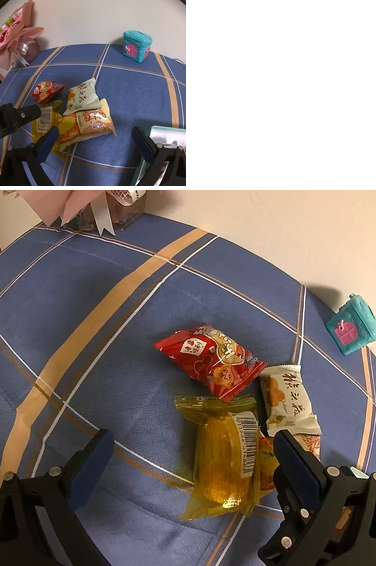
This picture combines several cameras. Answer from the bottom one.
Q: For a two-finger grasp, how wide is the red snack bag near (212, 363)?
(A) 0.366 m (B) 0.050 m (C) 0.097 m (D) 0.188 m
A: B
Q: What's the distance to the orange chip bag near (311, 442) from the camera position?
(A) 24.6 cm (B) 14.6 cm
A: B
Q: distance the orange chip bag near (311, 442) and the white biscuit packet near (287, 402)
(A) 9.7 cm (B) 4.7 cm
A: B
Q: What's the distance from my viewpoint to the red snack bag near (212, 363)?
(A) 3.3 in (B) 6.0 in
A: B
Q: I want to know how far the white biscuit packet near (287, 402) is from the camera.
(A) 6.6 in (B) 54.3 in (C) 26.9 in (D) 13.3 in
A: A
